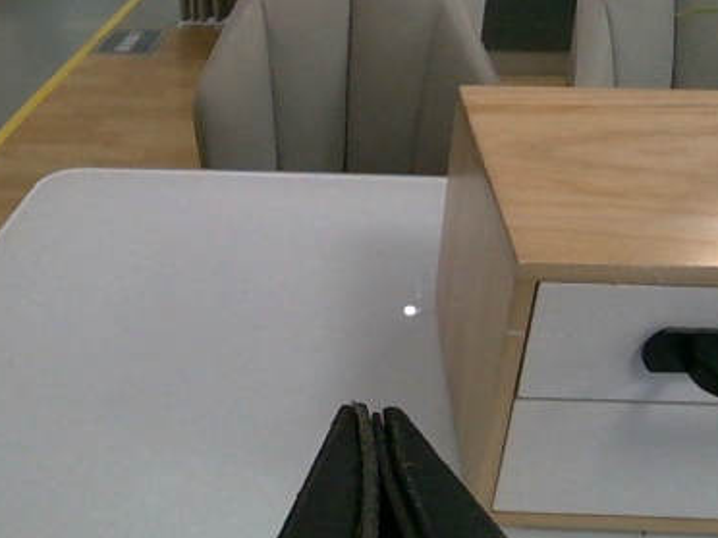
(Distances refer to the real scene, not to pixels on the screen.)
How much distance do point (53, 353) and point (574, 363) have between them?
1.455 feet

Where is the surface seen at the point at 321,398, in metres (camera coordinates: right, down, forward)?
(-0.031, 0.105, 0.624)

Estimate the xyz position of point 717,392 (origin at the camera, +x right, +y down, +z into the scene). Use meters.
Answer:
(0.180, 0.063, 0.402)

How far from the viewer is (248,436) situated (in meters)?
0.58

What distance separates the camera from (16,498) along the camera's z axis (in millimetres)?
519

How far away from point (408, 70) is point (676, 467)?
74.5 cm

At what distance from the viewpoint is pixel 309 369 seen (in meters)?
0.66

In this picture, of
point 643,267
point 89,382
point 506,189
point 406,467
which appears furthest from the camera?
point 89,382

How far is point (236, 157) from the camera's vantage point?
3.415ft

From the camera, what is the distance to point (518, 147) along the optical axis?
52.1 centimetres

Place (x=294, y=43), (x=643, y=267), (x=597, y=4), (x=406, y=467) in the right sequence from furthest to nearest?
(x=597, y=4), (x=294, y=43), (x=643, y=267), (x=406, y=467)

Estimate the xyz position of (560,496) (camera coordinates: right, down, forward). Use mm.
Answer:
(125, 142, 489)

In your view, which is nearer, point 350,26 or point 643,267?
point 643,267

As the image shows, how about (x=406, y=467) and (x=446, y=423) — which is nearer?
(x=406, y=467)

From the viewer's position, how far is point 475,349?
50.9cm

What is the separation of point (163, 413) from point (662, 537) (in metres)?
0.37

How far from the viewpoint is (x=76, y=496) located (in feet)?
1.72

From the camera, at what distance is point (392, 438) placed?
0.299 ft

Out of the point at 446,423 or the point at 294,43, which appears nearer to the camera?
the point at 446,423

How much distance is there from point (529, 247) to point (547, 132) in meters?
0.17

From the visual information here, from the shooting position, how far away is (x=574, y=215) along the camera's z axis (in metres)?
0.44

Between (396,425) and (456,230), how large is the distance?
523 mm

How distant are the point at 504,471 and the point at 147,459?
258 millimetres
